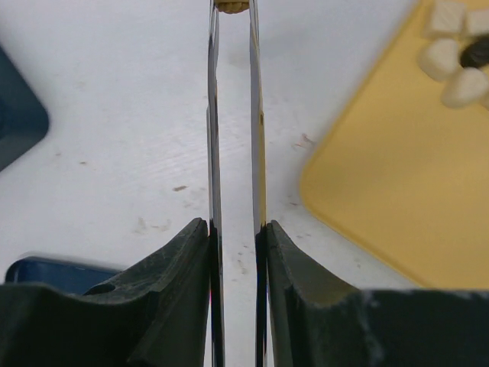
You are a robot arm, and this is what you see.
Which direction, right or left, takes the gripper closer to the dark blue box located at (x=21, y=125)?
left
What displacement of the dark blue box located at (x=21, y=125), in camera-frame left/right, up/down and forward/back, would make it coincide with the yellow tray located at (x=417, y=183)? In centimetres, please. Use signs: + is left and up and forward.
[-34.4, -4.9, 1.9]
